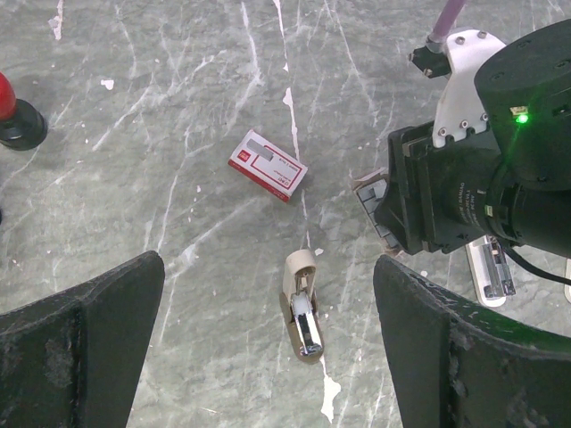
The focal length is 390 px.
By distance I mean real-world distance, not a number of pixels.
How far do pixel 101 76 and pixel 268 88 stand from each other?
0.165 meters

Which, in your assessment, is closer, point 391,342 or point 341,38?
point 391,342

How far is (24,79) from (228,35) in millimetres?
203

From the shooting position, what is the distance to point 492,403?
65mm

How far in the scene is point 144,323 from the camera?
5.02 inches

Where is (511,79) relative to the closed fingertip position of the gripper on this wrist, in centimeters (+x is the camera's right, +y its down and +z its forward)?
(11.0, -7.9, 2.5)

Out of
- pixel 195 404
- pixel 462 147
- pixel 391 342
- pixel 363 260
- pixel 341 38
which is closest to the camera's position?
pixel 391 342

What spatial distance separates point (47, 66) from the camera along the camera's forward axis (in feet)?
1.188

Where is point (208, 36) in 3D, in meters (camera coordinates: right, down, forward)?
(-0.082, -0.188, 0.406)

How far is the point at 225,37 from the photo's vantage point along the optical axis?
1.343 feet

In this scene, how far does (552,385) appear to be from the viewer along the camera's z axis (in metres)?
0.051

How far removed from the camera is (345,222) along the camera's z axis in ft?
1.269

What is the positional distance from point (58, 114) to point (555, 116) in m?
0.381

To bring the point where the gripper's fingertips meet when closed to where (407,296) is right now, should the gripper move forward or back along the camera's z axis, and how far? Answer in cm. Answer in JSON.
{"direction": "back", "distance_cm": 4.1}

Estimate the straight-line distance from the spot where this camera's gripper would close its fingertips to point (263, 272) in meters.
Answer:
0.213

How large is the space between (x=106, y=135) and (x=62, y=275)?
0.435 feet

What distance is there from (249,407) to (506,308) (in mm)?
280

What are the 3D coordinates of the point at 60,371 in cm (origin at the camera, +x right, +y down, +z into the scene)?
(-4.7, 3.3, 8.0)

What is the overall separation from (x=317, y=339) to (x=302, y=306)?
32mm

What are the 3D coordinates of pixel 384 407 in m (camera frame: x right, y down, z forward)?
(0.091, 0.177, 0.351)

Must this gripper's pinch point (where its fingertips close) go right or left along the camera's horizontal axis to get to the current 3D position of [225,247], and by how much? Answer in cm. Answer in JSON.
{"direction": "left", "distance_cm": 4.9}

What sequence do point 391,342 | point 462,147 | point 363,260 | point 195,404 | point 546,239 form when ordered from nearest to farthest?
point 391,342 → point 546,239 → point 462,147 → point 195,404 → point 363,260

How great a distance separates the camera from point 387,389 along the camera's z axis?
1.167 feet

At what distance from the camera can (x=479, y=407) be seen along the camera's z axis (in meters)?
0.069

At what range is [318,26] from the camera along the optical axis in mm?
438

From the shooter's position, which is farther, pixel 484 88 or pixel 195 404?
pixel 195 404
